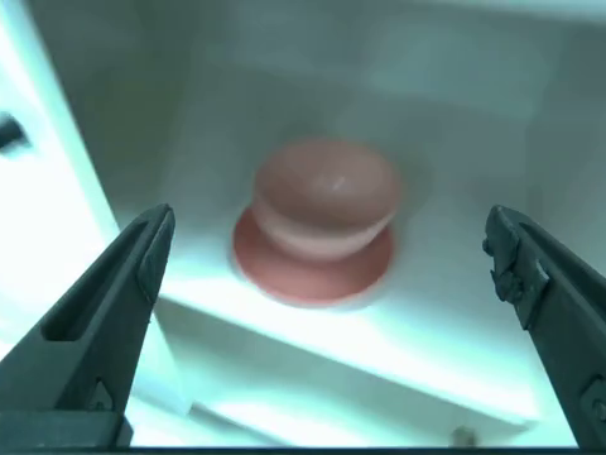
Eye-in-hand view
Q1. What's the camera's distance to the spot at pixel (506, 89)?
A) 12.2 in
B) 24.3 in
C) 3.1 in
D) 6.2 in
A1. B

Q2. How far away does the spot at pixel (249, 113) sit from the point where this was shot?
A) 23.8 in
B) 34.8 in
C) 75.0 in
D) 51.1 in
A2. A

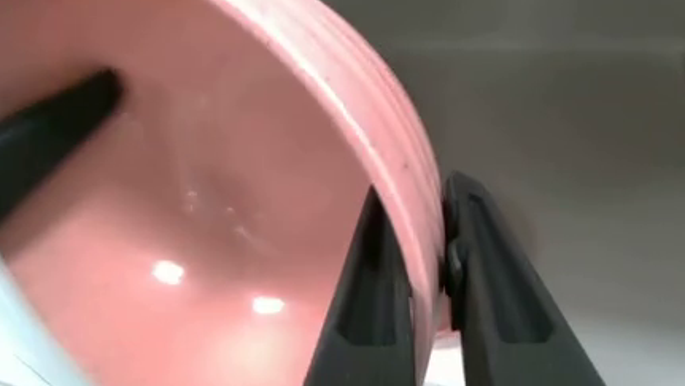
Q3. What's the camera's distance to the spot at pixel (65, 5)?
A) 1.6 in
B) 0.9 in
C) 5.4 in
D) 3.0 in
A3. C

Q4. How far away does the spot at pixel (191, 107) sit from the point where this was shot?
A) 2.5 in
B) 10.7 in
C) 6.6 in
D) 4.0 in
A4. C

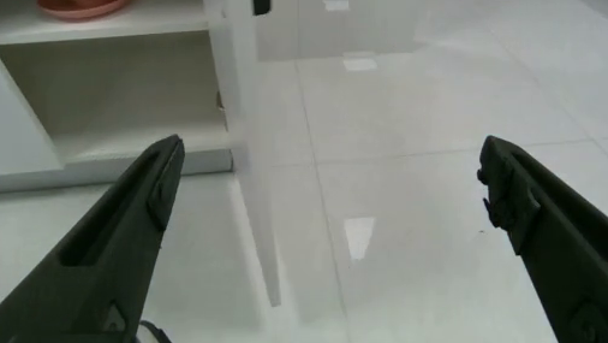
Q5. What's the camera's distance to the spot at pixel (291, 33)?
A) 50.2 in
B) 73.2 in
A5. A

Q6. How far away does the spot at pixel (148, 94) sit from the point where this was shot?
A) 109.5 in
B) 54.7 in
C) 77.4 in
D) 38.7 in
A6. D

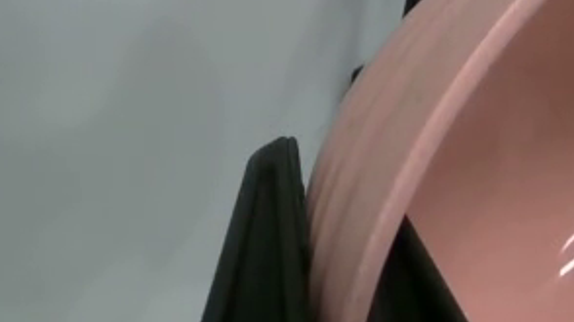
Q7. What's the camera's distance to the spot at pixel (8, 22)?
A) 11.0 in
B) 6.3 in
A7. B

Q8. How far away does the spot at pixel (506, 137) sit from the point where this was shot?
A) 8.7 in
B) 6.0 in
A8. B

